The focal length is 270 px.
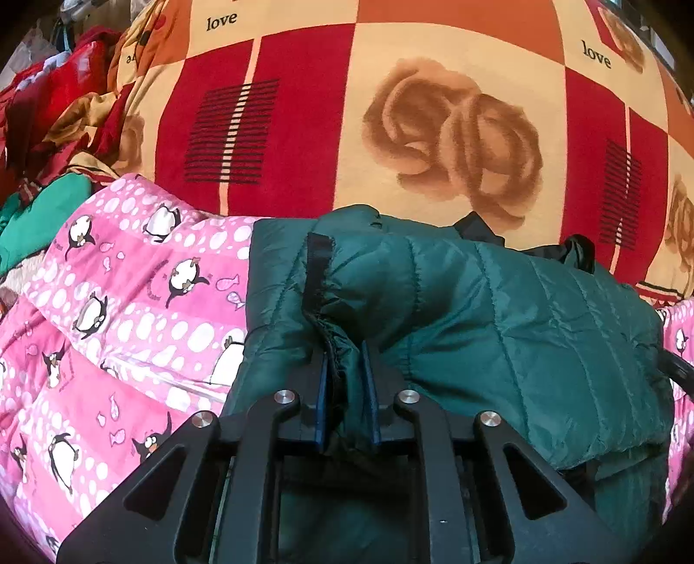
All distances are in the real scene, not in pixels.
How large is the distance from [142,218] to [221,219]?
0.352 ft

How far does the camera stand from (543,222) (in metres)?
0.233

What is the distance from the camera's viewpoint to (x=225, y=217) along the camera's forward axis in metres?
0.277

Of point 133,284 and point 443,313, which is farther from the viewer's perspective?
point 133,284

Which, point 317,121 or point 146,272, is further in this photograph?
point 317,121

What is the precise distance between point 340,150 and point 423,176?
0.089 meters

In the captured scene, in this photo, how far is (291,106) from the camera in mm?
250

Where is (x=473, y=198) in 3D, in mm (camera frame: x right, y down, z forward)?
(134, -88, 243)

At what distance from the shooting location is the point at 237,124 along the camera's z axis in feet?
0.865

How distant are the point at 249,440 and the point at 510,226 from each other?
0.294 m

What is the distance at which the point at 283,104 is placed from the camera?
251mm

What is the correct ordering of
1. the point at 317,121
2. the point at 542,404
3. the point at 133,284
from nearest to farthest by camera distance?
the point at 542,404
the point at 133,284
the point at 317,121

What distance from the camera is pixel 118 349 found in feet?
0.527

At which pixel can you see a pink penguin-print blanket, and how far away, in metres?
[130,312], 0.185 metres

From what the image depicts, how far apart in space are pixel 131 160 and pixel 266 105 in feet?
0.811

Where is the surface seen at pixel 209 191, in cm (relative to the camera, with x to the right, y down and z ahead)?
(-16.6, -11.5, 28.8)

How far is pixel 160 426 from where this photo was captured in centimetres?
13.2

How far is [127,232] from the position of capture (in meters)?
0.234

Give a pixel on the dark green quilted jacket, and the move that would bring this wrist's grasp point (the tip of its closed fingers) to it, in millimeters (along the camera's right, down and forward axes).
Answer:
(499,329), offset (82, -11, -9)
